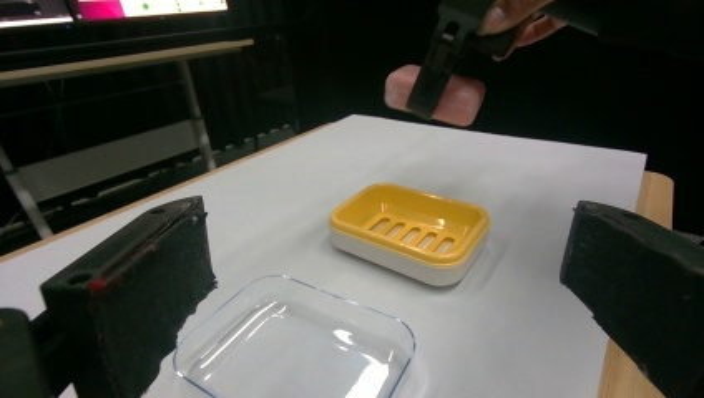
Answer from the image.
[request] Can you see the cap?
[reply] nope
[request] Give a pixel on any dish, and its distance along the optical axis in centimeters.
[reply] x=410, y=228, 35.6 centimetres
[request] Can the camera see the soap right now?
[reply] yep
